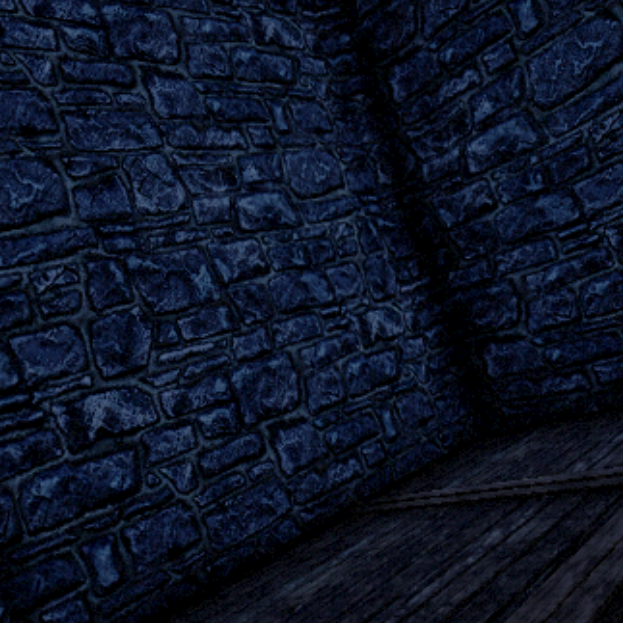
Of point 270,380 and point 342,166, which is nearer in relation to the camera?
point 270,380

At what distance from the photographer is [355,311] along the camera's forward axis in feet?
22.8

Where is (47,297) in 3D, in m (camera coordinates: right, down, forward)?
(-2.02, -0.09, 4.56)

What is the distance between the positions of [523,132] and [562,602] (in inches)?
227

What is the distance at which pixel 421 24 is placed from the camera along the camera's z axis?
315 inches

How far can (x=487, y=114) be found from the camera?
24.9ft

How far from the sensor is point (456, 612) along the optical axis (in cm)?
290

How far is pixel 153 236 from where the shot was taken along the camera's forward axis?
17.8 feet

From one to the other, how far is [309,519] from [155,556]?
164 cm

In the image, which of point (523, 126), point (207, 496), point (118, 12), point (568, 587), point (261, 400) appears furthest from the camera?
point (523, 126)

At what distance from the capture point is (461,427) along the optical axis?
7.61 m

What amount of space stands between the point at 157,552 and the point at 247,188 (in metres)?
3.70

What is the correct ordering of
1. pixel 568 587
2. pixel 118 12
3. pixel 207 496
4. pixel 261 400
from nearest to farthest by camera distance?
1. pixel 568 587
2. pixel 207 496
3. pixel 261 400
4. pixel 118 12

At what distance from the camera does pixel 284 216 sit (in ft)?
21.9

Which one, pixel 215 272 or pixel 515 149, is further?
pixel 515 149

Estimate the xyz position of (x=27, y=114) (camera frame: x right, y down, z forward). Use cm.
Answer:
(-230, -155, 500)

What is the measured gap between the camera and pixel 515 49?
7.32 m

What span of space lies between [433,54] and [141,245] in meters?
4.53

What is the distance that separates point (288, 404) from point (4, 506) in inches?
109

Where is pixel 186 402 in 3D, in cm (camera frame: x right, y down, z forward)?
(-107, 78, 508)

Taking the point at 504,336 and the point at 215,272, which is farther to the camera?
the point at 504,336

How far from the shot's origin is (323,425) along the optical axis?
6.07m

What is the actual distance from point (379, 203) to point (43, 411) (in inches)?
196
